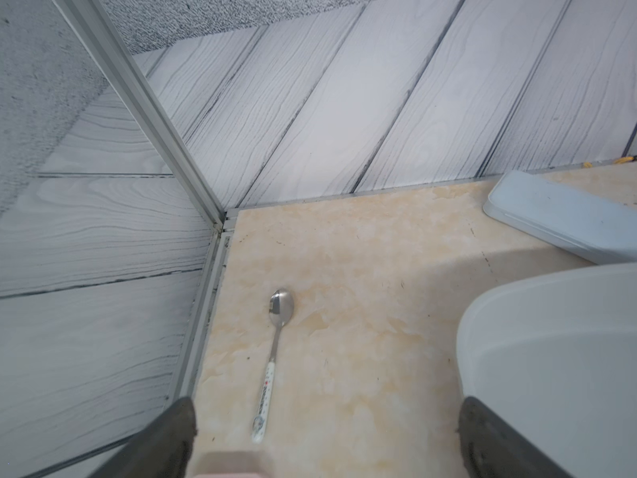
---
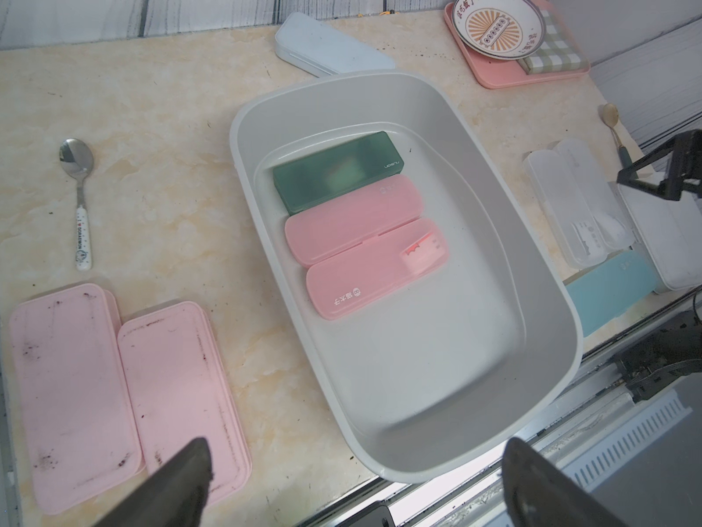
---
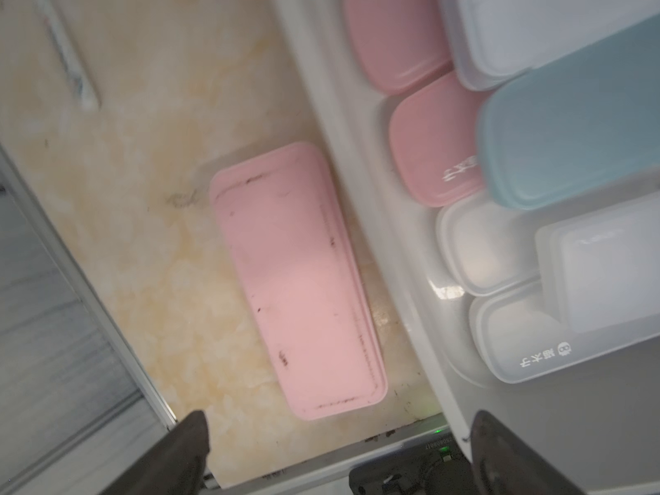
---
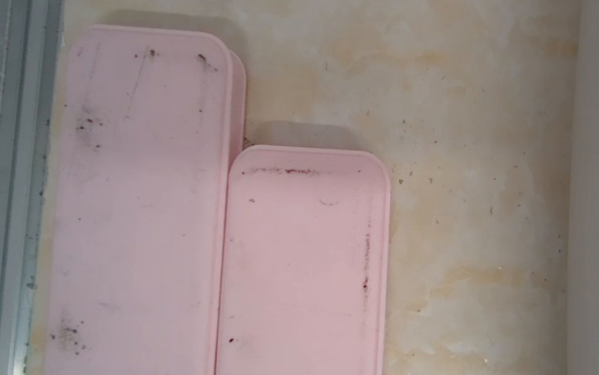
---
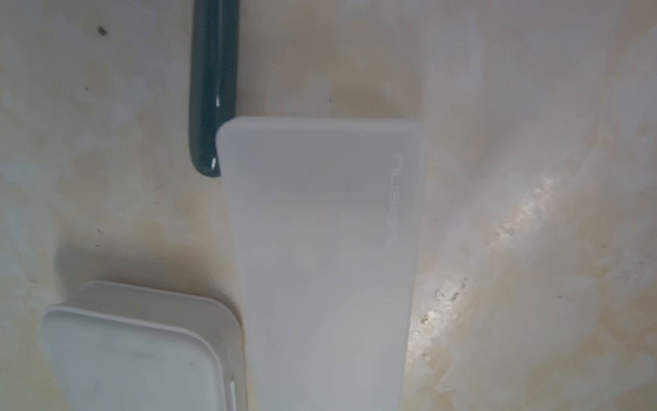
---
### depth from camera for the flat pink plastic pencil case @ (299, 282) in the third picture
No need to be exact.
Roughly 0.21 metres

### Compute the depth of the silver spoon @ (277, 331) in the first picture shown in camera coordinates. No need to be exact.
Roughly 0.35 metres

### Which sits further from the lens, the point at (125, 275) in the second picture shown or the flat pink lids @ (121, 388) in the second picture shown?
The point at (125, 275) in the second picture shown

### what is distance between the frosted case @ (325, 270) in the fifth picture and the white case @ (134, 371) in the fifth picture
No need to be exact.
Roughly 0.10 metres

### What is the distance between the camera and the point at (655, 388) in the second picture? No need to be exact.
Roughly 0.43 metres

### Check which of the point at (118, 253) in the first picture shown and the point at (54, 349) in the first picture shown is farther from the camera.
The point at (118, 253) in the first picture shown

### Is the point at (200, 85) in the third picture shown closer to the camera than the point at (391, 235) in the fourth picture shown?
Yes

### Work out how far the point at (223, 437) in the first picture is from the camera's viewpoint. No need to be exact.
Roughly 0.29 metres

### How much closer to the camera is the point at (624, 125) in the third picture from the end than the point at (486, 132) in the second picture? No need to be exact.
0.39 metres

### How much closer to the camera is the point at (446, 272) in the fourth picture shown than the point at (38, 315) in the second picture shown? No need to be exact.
0.06 metres

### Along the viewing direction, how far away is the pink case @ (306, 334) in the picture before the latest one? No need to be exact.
Roughly 0.24 metres

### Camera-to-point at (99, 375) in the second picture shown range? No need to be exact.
Roughly 0.30 metres

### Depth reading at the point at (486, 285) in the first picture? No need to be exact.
Roughly 0.35 metres

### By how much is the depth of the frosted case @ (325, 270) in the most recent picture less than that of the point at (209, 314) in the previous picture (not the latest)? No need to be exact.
0.10 metres

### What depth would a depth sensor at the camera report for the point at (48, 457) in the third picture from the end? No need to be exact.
Roughly 0.23 metres

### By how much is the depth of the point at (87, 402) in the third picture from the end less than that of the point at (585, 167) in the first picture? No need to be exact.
0.15 metres

